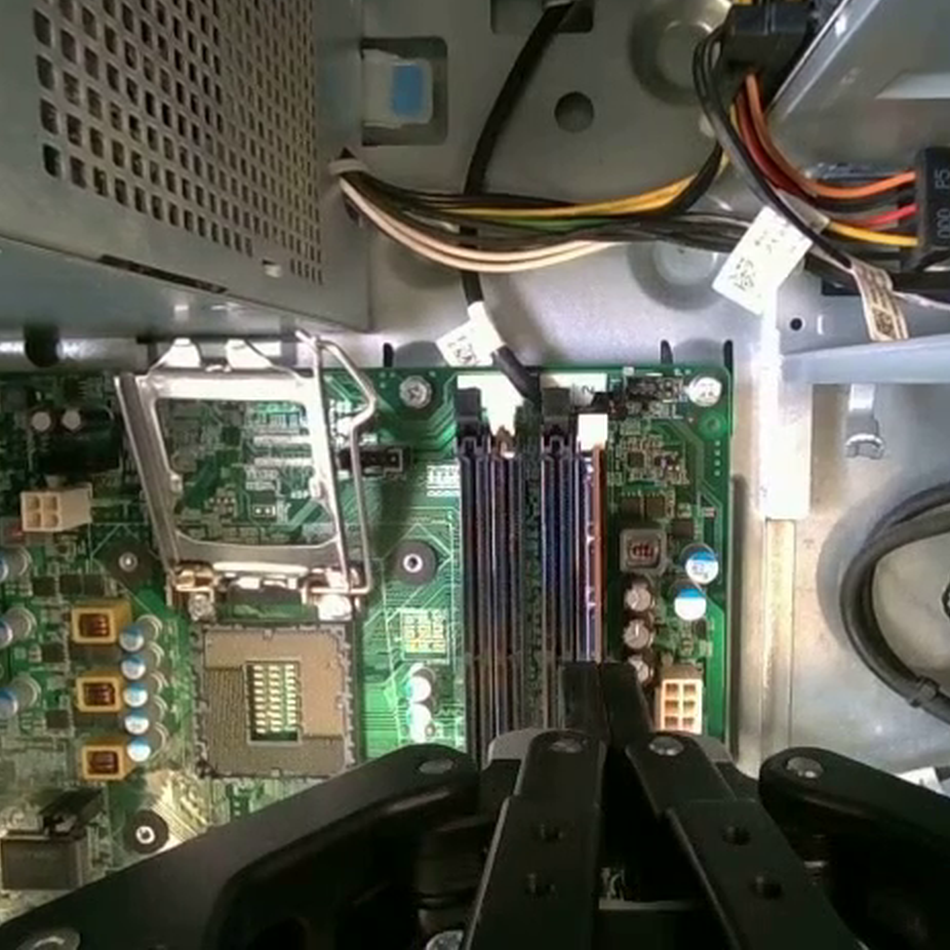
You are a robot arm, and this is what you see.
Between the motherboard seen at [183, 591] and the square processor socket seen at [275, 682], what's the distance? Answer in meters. 0.033 m
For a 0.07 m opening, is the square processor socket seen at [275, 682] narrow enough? Yes
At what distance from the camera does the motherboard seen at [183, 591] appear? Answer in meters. 0.209 m
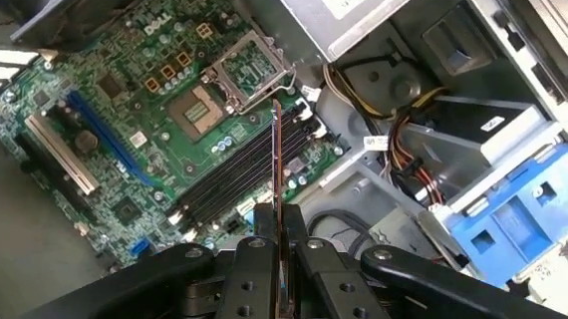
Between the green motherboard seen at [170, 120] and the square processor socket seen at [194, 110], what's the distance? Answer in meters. 0.024 m
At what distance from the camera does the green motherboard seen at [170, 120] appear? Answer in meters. 0.363 m
